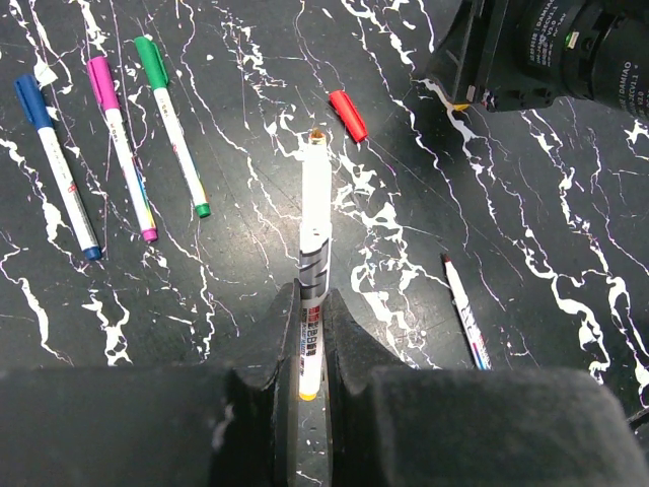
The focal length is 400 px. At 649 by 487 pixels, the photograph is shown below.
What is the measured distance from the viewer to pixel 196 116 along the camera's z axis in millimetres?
303

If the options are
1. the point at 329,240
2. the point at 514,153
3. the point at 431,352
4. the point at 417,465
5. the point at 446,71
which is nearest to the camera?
the point at 417,465

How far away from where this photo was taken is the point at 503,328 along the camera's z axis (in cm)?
31.9

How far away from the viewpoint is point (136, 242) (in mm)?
291

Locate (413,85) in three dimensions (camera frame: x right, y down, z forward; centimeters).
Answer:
(7.8, -13.1, 32.5)

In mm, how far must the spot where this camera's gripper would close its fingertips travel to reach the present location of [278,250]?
157

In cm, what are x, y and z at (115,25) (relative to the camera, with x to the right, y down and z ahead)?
(-15.5, -16.8, 30.0)

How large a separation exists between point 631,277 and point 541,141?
139 mm

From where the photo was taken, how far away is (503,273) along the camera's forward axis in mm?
322

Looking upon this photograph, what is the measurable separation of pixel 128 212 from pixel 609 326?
1.304ft

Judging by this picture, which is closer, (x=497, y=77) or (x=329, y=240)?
(x=329, y=240)

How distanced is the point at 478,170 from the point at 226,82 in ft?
0.700

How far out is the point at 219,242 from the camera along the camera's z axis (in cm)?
29.8

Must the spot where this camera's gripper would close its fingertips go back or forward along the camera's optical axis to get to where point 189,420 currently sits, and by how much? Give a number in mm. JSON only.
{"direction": "back", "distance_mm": 112}

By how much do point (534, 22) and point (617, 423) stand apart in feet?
0.759

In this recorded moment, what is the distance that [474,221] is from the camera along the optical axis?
0.323 m

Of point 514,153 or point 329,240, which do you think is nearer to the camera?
point 329,240

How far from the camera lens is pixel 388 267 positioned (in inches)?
12.27

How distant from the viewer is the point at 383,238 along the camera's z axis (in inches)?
12.32

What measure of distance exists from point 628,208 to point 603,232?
0.033m

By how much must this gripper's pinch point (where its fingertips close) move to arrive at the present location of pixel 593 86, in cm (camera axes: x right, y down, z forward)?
(13.1, -9.3, 3.4)

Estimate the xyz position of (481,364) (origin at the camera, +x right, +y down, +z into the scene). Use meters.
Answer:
(0.127, 0.092, 0.308)

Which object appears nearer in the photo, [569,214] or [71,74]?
[71,74]

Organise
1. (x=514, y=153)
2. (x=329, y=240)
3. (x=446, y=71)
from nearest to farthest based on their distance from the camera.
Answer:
(x=329, y=240), (x=446, y=71), (x=514, y=153)

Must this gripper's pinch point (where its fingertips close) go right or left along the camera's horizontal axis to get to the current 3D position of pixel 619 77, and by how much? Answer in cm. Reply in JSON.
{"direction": "right", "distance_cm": 13.1}

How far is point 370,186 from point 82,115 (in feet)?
0.732

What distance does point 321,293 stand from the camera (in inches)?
5.49
